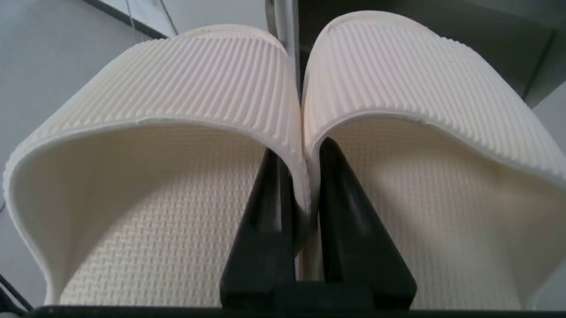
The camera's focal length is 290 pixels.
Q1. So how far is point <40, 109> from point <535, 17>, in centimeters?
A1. It comes to 179.3 cm.

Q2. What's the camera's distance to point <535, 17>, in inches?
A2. The camera is 18.2 in from point <535, 17>.

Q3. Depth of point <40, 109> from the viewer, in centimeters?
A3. Looks like 137.4 cm.

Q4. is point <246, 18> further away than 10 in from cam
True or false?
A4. True.

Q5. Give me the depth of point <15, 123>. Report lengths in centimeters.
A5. Its depth is about 136.6 cm.

